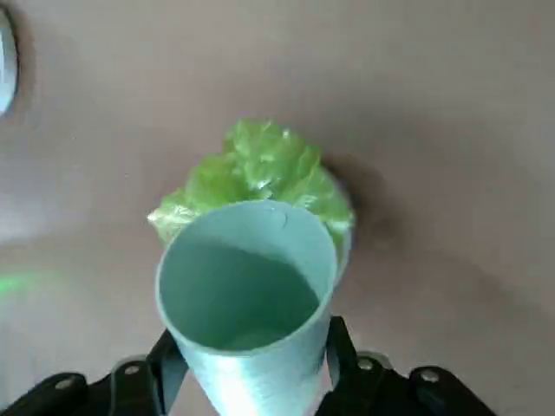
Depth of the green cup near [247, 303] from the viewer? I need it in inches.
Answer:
Its depth is about 6.8 inches.
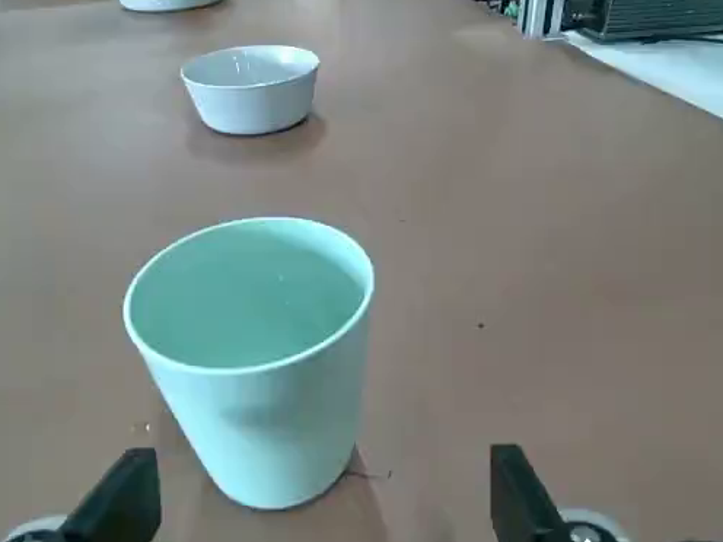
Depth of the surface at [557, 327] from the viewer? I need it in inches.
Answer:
Its depth is about 10.8 inches.
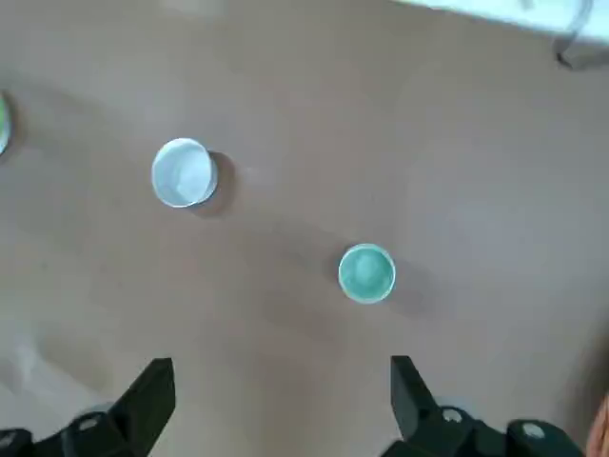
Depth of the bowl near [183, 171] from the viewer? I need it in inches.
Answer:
Its depth is about 26.4 inches.
